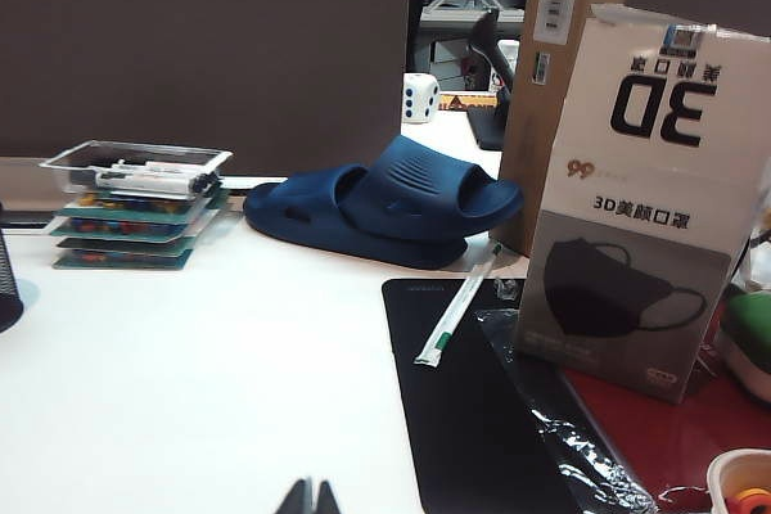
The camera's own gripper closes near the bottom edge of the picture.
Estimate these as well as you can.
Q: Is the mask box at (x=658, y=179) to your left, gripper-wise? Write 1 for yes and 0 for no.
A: 0
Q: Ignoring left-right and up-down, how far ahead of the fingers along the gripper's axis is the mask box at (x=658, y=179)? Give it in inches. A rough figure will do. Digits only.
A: 11
